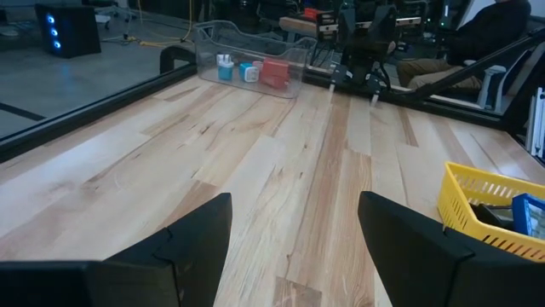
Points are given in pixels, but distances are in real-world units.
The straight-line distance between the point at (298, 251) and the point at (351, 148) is 24 cm.
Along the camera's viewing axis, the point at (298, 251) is 27 cm out.
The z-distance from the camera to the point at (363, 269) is 26 cm.
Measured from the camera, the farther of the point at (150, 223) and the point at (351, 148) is the point at (351, 148).
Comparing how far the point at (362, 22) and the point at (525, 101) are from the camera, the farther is the point at (525, 101).
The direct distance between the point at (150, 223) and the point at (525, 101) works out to 78 cm.
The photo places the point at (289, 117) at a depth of 52 cm.
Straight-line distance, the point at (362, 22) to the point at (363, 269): 43 cm.
